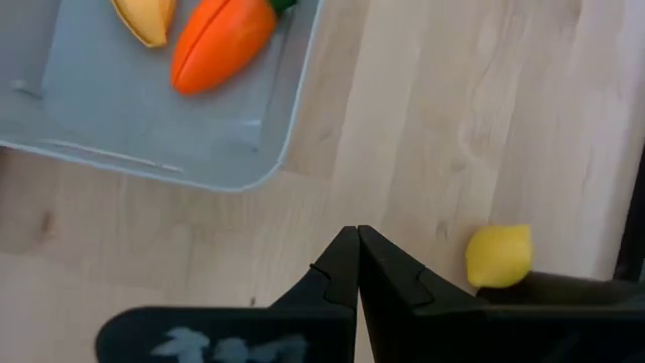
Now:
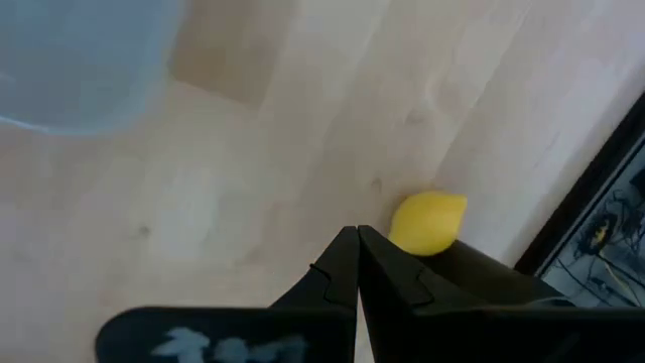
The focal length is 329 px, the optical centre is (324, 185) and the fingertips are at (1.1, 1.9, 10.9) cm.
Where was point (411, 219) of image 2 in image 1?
[481, 255]
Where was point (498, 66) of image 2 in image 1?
[513, 111]
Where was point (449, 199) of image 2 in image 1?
[511, 228]
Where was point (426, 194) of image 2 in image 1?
[488, 229]
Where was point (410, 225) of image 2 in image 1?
[481, 260]
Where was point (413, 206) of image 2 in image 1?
[480, 242]
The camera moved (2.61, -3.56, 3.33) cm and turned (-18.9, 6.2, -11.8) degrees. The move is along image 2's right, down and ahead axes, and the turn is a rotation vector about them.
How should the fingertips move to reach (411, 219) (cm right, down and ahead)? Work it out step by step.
In image 1: (481, 255)
Lens distortion: small
With the camera's turn undone = (481, 255) rotated by (18.9, -6.2, 11.8) degrees = (430, 170)
Shift in y = 170 - 219 = -49 px
Pixels from centre = 170 - 185 = -15 px
Depth = (focal length * move down - pixels from centre * move ahead) / shift = (329 * (-3.56) - (-15) * 3.33) / (-49) = (-1171.24 - (-49.95)) / (-49) = -1121.29 / (-49) = 22.9 cm
Right of the camera = (x - centre x) * depth / focal length = (411 - 324) * 22.9 / 329 = 6.1 cm
Down from the camera = (y - centre y) * depth / focal length = (219 - 185) * 22.9 / 329 = 2.4 cm
Offset = (right, down, depth) - fingertips = (6.1, 2.4, 22.9) - (1.1, 1.9, 10.9) = (5.0, 0.5, 12.0) cm
Would closing now pinch that exact spot? no
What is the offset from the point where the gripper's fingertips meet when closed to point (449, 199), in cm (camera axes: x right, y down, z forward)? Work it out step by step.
In image 1: (511, 228)
Lens distortion: small
With the camera's turn undone = (511, 228) rotated by (18.9, -6.2, 11.8) degrees = (465, 152)
Shift in y = 152 - 199 = -47 px
Pixels from centre = 152 - 185 = -33 px
Depth = (focal length * move down - pixels from centre * move ahead) / shift = (329 * (-3.56) - (-33) * 3.33) / (-47) = (-1171.24 - (-109.89)) / (-47) = -1061.35 / (-47) = 22.6 cm
Right of the camera = (x - centre x) * depth / focal length = (449 - 324) * 22.6 / 329 = 8.6 cm
Down from the camera = (y - centre y) * depth / focal length = (199 - 185) * 22.6 / 329 = 1.0 cm
Offset = (right, down, depth) - fingertips = (8.6, 1.0, 22.6) - (1.1, 1.9, 10.9) = (7.5, -0.9, 11.7) cm
Would closing now pinch that exact spot? no
